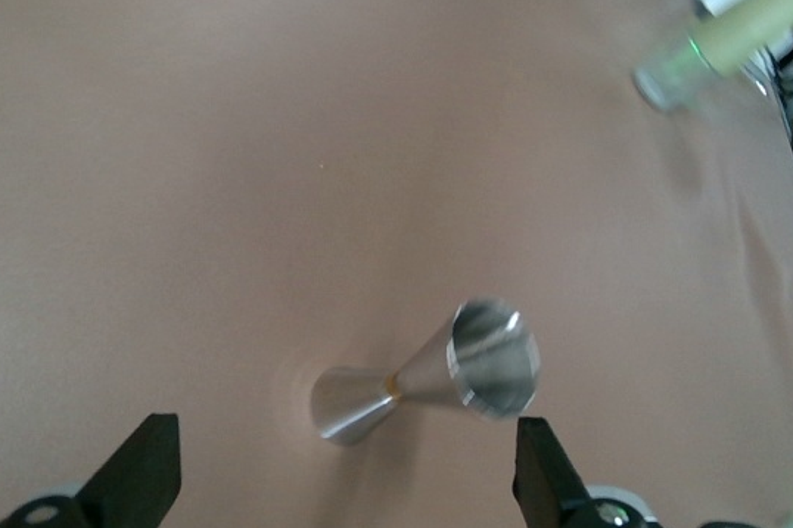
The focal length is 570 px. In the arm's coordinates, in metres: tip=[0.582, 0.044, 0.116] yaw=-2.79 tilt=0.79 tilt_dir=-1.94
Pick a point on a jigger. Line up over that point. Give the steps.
Jigger: at (423, 397)
Spot straight below the gripper: (211, 455)
Offset right in the image ≈ 0.073 m
Offset up in the image ≈ 0.022 m
Image right, in the arm's axes = (cos(yaw), sin(yaw)) = (cos(-2.79), sin(-2.79)) = (-0.939, -0.344)
Image up, in the arm's axes = (-sin(yaw), cos(yaw)) = (0.344, -0.939)
Move = offset right × image right + offset up × image up = 0.073 × (-0.939, -0.344) + 0.022 × (0.344, -0.939) = (-0.061, -0.046) m
Target = tip + move = (0.582, 0.044) + (-0.061, -0.046) = (0.521, -0.002) m
Length of the move = √((-0.061)² + (-0.046)²) = 0.076 m
Already lined up (within 0.02 m)? 0.076 ≥ 0.02, so no
